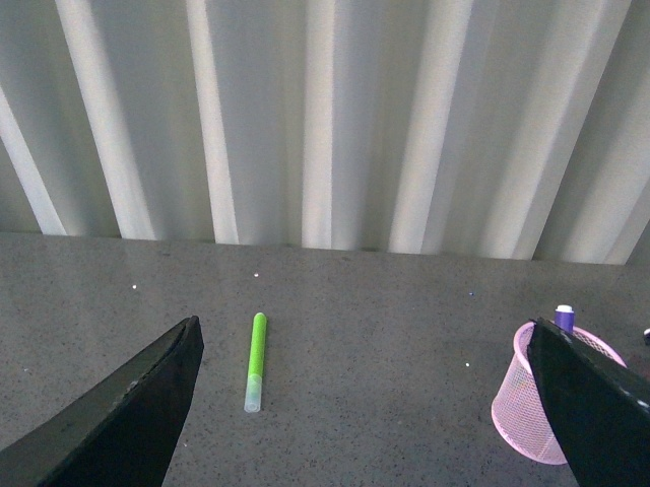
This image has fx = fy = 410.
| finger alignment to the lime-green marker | 8.3 centimeters to the left, 25.8 centimeters down |
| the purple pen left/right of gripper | right |
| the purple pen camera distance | 36.9 centimeters |
